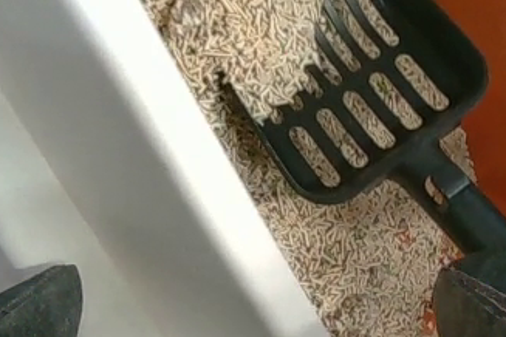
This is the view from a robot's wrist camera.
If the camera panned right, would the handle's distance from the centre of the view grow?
no
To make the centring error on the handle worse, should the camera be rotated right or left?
left
